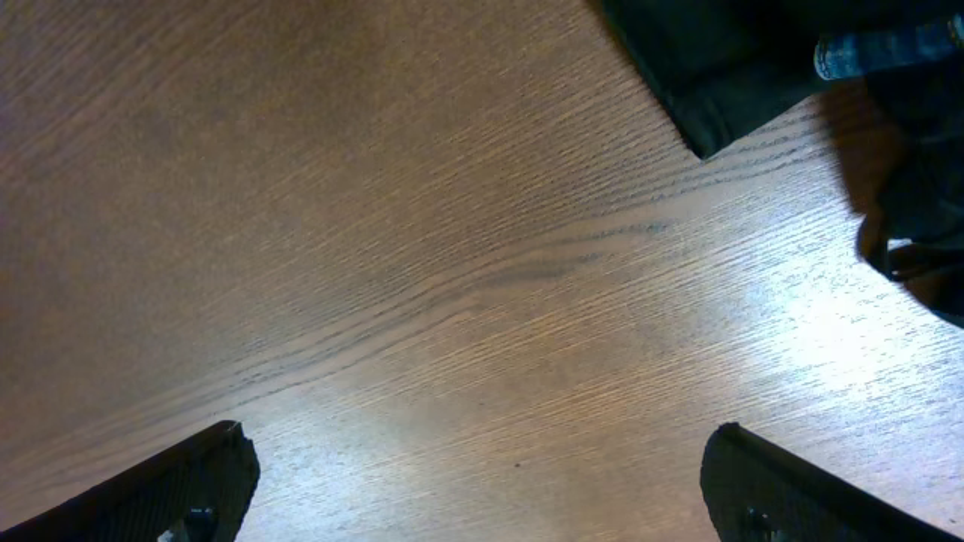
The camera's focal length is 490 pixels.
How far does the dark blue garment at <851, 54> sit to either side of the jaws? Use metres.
0.115 right
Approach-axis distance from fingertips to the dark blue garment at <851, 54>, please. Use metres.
0.093
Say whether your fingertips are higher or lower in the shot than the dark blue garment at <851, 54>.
lower
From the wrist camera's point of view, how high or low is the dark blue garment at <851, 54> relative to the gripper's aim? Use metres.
0.069 up
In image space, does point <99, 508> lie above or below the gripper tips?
below
